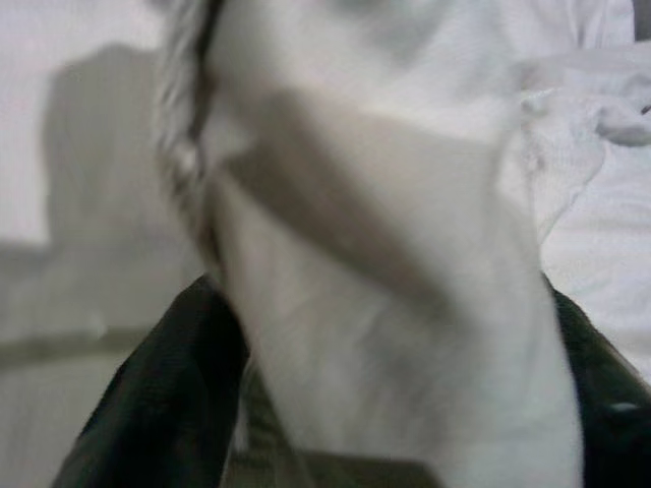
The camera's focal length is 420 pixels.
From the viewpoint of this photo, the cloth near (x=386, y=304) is 6.1 centimetres away.
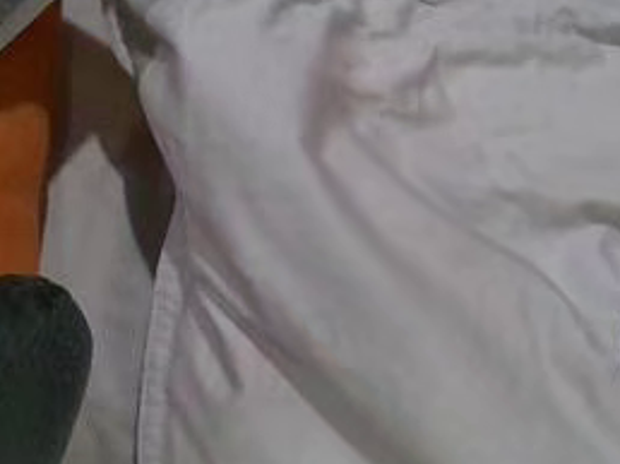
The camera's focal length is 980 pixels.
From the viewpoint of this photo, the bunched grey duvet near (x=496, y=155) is 30.1 centimetres away.
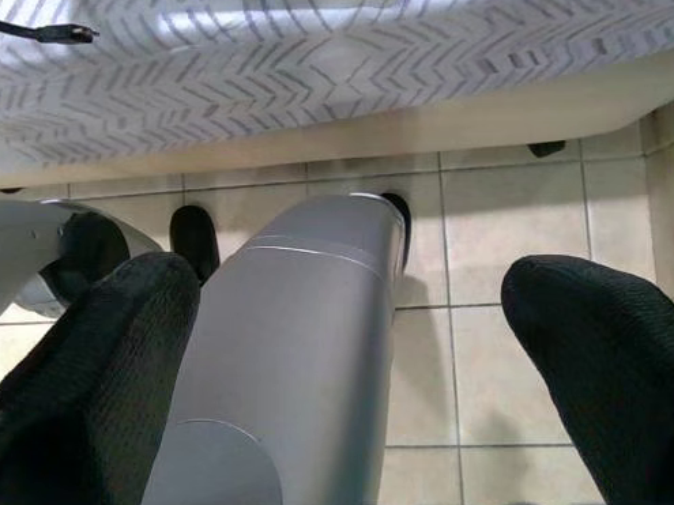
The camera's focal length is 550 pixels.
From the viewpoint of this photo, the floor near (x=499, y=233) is 71.6 centimetres away.
